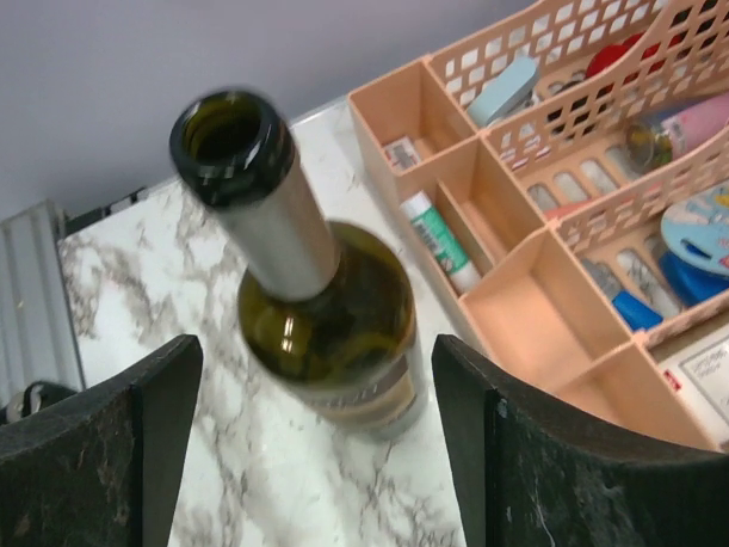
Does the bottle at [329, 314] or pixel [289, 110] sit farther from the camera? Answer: Pixel [289, 110] is the more distant one.
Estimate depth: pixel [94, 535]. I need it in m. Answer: Roughly 0.081 m from the viewpoint.
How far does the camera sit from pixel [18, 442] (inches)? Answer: Depth: 2.8 in.
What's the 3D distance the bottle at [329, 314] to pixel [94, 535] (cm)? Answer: Best guess: 11.0 cm.
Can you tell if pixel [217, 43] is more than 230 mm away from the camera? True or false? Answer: true
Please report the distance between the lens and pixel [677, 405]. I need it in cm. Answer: It's about 26.9 cm away.
